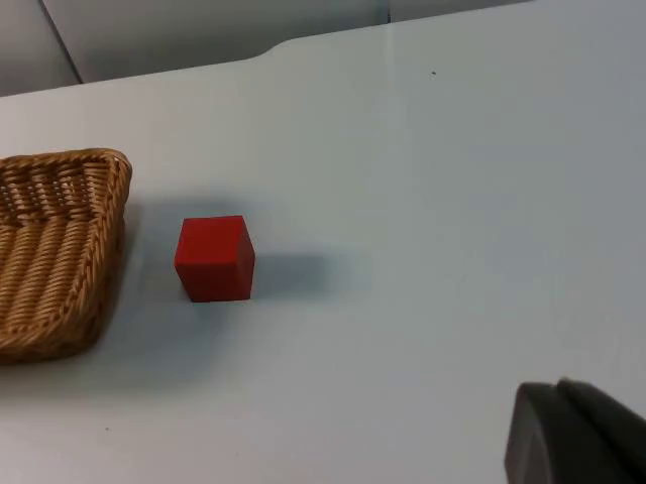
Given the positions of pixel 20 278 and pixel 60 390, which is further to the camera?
pixel 20 278

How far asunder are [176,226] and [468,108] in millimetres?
314

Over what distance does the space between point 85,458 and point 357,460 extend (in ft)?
0.62

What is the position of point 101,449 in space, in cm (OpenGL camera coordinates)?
(-15.4, -13.3, -43.4)

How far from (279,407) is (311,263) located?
0.13 metres

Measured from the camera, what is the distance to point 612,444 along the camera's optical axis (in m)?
0.10

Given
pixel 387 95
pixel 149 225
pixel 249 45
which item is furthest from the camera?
pixel 249 45

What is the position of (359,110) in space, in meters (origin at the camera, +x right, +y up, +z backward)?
(0.040, 0.157, -0.648)

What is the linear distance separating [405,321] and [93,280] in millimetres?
238

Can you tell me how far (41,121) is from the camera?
70.9cm

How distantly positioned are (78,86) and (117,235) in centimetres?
31.2

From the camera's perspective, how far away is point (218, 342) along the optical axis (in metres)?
0.48

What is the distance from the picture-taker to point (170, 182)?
2.008 ft

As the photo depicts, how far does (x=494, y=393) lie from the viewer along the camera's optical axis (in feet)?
1.39

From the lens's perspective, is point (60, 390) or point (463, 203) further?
point (463, 203)

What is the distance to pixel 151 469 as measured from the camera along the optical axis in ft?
1.38

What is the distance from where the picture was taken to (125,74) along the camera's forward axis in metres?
0.82

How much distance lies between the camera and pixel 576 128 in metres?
0.58

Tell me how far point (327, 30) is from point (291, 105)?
0.17 metres

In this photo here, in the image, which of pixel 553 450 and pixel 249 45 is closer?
pixel 553 450

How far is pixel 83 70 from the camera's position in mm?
810

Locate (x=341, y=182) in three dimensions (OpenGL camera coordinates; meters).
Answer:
(0.019, 0.074, -0.581)

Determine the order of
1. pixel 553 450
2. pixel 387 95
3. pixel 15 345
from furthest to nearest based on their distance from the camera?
pixel 387 95, pixel 15 345, pixel 553 450
